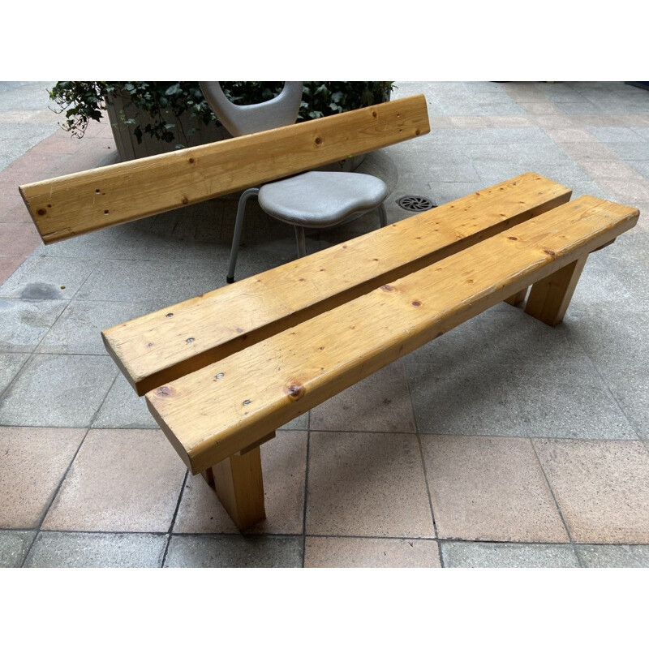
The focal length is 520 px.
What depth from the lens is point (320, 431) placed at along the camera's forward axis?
6.30 ft

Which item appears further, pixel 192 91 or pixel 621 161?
pixel 621 161

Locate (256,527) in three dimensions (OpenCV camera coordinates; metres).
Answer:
(-0.21, 0.63, 1.61)

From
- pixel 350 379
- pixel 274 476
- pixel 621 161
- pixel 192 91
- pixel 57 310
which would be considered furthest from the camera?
pixel 621 161

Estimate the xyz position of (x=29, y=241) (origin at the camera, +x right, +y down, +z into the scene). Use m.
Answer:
(-1.75, -0.49, 3.06)

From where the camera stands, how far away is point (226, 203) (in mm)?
3537

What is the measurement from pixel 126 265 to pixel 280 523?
1.86 m

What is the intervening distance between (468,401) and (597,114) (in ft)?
15.2

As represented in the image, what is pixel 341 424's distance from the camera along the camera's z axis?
194 cm

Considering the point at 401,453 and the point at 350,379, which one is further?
the point at 401,453

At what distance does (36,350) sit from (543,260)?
2094 mm

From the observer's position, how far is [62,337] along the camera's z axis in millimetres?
2322

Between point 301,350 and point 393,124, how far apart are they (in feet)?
5.60

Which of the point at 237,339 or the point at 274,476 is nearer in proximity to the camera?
the point at 237,339

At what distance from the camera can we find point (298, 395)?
1248 mm

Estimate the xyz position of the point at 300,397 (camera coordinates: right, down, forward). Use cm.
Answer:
(-6, 18, 125)

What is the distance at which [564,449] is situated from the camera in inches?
72.7

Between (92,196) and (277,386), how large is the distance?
1080 mm

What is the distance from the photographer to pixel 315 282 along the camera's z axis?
1.68 metres

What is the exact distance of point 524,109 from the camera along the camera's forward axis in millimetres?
5523

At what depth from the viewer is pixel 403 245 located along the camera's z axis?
1919 millimetres

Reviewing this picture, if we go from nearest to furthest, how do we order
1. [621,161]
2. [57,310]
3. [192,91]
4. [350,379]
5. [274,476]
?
[350,379], [274,476], [57,310], [192,91], [621,161]

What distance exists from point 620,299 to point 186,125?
273 cm
